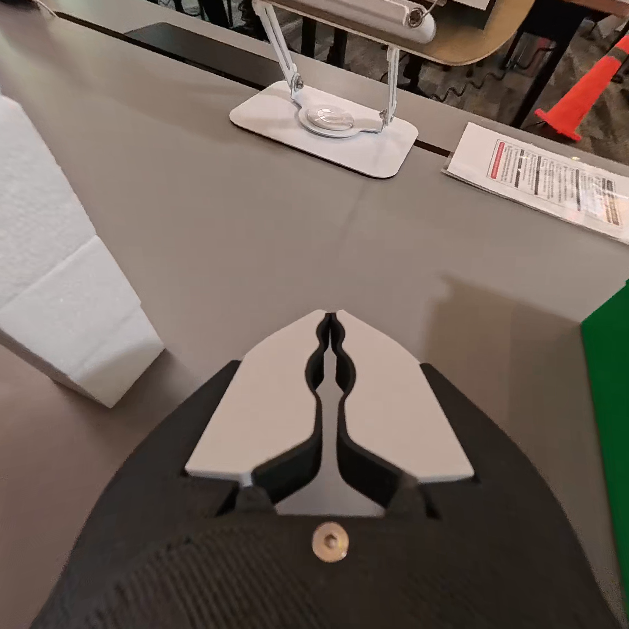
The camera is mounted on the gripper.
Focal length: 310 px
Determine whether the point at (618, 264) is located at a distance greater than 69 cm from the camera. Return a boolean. False
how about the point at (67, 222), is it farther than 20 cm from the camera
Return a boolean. False
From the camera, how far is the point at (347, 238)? 30.3 cm.
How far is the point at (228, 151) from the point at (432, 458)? 39.2 cm.
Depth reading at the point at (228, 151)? 36.7 cm.
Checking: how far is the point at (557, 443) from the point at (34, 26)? 81.5 cm.
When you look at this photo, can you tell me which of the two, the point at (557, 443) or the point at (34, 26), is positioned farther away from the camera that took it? The point at (34, 26).
